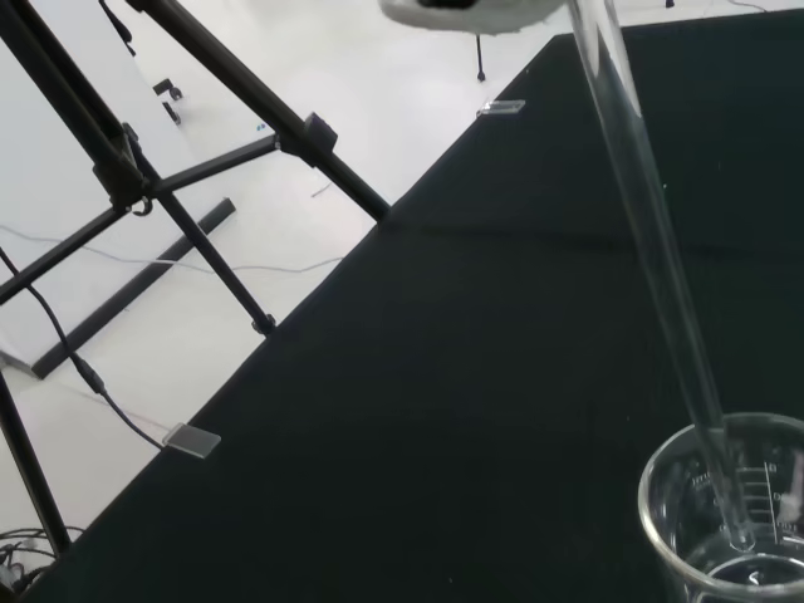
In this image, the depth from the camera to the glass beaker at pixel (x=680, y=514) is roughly 27.6 cm.
